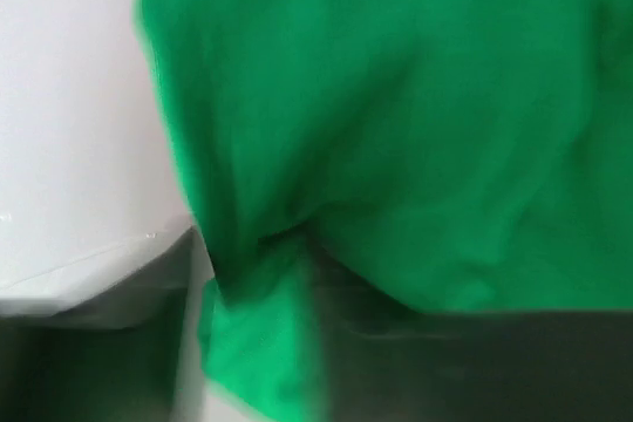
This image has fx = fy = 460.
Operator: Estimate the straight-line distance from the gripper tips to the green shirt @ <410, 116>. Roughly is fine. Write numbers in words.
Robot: sixty-one millimetres
